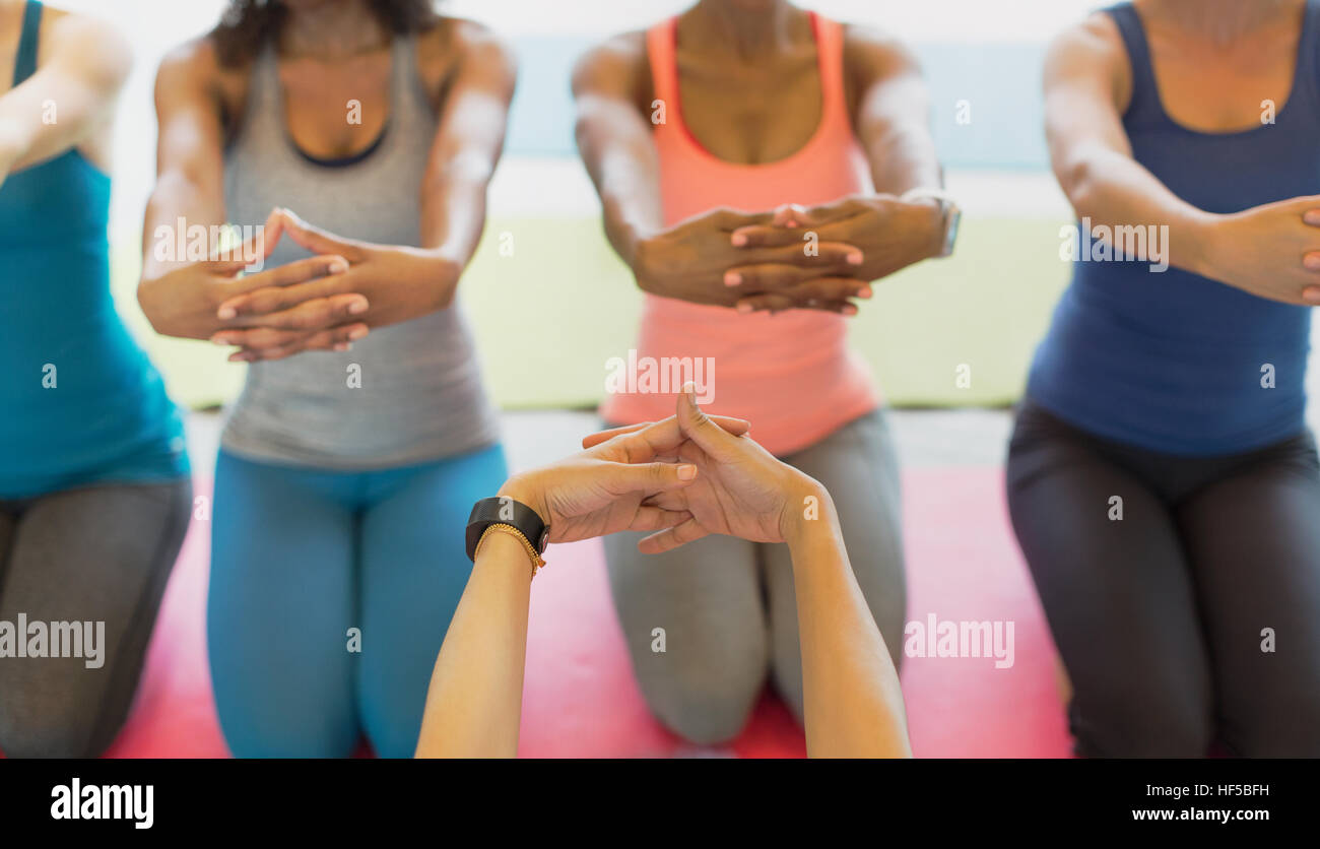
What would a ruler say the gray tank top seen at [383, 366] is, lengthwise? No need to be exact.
0.6 m
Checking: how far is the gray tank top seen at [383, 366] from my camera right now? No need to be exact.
1.9 m
